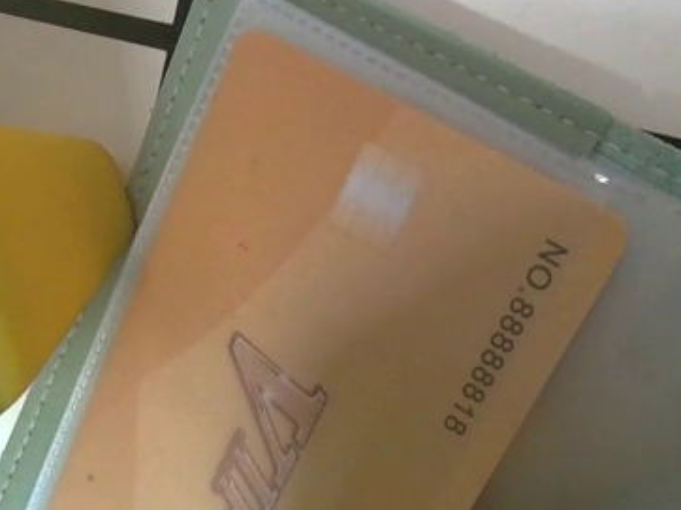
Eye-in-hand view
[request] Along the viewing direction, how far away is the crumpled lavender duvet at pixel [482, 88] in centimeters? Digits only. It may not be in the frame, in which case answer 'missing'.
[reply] missing
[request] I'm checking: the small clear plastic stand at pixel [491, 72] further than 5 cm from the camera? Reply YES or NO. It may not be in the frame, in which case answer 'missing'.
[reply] missing
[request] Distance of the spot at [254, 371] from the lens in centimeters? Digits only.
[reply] 9.5
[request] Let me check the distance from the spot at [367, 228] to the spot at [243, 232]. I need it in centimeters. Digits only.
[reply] 1.7
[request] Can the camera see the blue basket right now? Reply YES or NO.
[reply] NO.
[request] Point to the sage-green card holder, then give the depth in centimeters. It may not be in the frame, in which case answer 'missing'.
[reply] [166, 136], 11.0 cm
